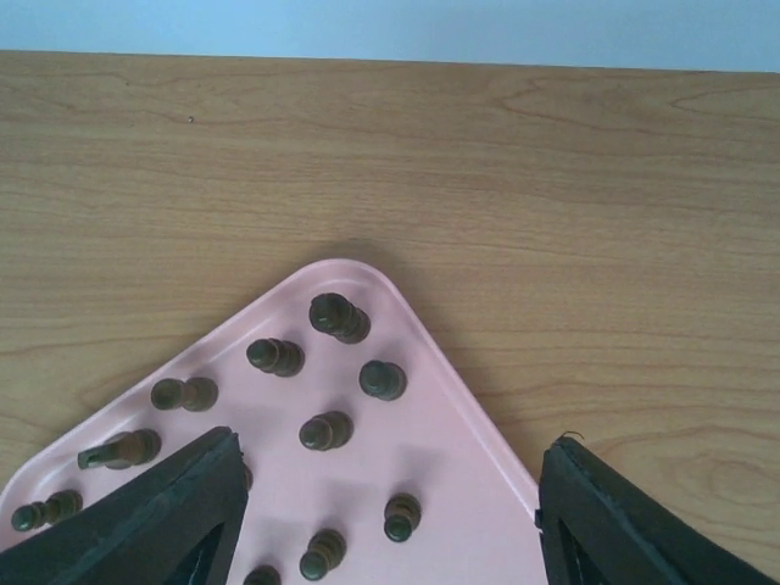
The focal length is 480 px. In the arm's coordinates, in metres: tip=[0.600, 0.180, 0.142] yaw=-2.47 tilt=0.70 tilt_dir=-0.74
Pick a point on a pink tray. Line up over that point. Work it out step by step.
Pink tray: pixel (429, 444)
Spot straight below the gripper: (433, 432)
Gap right in the image ≈ -0.002 m
Gap up in the image ≈ -0.005 m
Image right, in the arm's axes = (cos(yaw), sin(yaw)) = (cos(-2.47), sin(-2.47)) = (-0.783, -0.622)
Image up, in the arm's axes = (-sin(yaw), cos(yaw)) = (0.622, -0.783)
Move = gap right * image right + gap up * image up = -0.002 * (-0.783, -0.622) + (-0.005) * (0.622, -0.783) = (-0.002, 0.005) m
Target = tip + move = (0.600, 0.180) + (-0.002, 0.005) = (0.598, 0.185) m
Length of the move = sqrt((-0.002)^2 + 0.005^2) = 0.005 m
Lined up before moving (within 0.02 m)? 0.005 < 0.02, so yes
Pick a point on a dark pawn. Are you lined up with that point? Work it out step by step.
Dark pawn: pixel (334, 316)
Spot straight below the gripper: (433, 432)
Gap right in the image ≈ -0.034 m
Gap up in the image ≈ 0.045 m
Image right, in the arm's axes = (cos(yaw), sin(yaw)) = (cos(-2.47), sin(-2.47)) = (-0.783, -0.622)
Image up, in the arm's axes = (-sin(yaw), cos(yaw)) = (0.622, -0.783)
Move = gap right * image right + gap up * image up = -0.034 * (-0.783, -0.622) + 0.045 * (0.622, -0.783) = (0.055, -0.014) m
Target = tip + move = (0.600, 0.180) + (0.055, -0.014) = (0.655, 0.166) m
Length of the move = sqrt(0.055^2 + (-0.014)^2) = 0.057 m
Lined up (within 0.02 m)? 0.057 >= 0.02, so no
